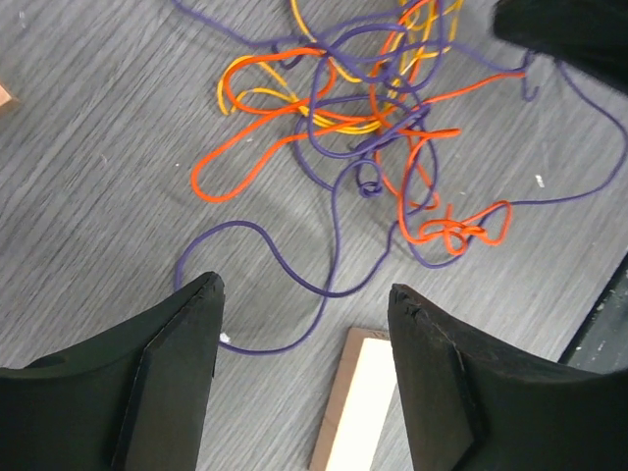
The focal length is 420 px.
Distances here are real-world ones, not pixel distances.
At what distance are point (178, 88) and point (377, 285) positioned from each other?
0.121 m

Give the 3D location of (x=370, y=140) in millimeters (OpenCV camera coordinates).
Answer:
(25, -42, 186)

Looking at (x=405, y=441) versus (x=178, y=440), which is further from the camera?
(x=405, y=441)

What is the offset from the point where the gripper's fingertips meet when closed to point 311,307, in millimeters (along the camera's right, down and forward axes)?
(2, 14, 42)

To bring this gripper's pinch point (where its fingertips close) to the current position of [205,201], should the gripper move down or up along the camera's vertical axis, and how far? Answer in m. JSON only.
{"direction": "up", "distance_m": 0.032}

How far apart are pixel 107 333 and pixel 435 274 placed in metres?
0.163

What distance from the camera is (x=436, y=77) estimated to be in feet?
0.646

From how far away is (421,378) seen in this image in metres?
0.103

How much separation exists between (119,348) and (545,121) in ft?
0.768

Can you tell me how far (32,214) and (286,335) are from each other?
10.8 cm

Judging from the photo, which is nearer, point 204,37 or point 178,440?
point 178,440

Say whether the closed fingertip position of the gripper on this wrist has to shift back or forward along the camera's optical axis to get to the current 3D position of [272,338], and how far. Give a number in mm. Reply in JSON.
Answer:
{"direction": "forward", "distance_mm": 37}

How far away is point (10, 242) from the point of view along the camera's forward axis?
0.142m

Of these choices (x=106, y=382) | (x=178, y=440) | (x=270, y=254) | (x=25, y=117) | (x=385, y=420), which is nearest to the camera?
(x=106, y=382)

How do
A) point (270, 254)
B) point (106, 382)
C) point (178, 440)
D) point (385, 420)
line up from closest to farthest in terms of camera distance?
1. point (106, 382)
2. point (178, 440)
3. point (270, 254)
4. point (385, 420)

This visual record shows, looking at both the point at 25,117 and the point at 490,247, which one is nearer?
the point at 25,117

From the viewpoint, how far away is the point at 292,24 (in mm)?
167

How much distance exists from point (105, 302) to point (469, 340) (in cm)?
13.0

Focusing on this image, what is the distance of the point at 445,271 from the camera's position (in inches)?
8.58

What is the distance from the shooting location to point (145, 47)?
14.8 cm

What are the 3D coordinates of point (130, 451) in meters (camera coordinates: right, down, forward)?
(-0.032, 0.038, 0.073)

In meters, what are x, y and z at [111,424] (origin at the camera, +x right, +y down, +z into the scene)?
(-0.032, 0.030, 0.066)

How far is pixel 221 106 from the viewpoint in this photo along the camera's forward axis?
161 millimetres

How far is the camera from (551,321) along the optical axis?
0.257 m

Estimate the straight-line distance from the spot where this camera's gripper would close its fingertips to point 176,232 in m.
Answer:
0.055

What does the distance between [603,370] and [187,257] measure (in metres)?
0.284

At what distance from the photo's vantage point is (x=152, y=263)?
16.1 cm
